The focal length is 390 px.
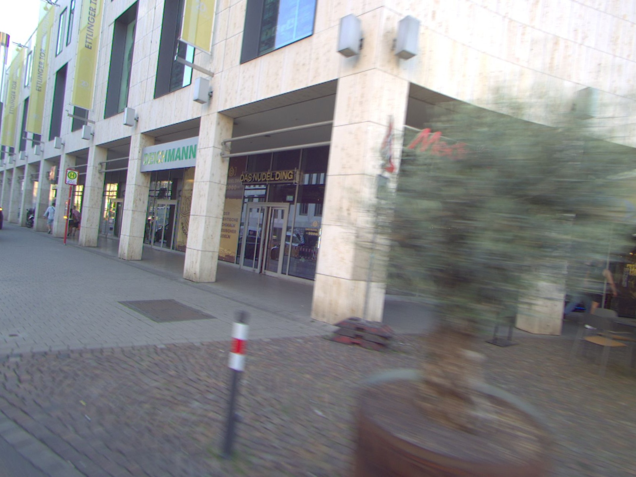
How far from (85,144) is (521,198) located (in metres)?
20.5

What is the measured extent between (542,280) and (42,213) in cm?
2892

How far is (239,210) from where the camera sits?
14.9 meters

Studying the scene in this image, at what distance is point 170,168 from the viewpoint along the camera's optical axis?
11989 millimetres

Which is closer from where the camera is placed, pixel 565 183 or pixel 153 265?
pixel 565 183

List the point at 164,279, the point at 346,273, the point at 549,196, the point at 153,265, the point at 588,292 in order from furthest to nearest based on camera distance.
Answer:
the point at 153,265
the point at 164,279
the point at 346,273
the point at 549,196
the point at 588,292

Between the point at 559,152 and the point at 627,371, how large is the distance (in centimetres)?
591

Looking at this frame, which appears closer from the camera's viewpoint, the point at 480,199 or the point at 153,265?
the point at 480,199

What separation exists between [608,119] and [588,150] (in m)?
0.13

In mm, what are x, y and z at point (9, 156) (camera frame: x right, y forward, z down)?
(-23893, 31031, -6138)

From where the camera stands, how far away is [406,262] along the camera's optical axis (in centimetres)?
176

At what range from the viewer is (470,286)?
1.78 m

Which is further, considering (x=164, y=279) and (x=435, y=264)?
(x=164, y=279)

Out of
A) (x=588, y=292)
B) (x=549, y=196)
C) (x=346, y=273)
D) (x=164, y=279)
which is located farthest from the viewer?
(x=164, y=279)

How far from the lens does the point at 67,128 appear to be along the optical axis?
2082cm

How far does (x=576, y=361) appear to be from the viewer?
6300 millimetres

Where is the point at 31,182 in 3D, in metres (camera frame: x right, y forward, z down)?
(-19.97, 27.86, -3.76)

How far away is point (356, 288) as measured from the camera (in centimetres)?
656

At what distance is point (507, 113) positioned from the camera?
1.29 metres

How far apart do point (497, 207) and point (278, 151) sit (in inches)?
293

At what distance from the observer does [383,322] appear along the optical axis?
7.45 meters

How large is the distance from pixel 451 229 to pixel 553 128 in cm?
58

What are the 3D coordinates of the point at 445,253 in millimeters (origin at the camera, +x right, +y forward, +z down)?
(570, 1747, 65)
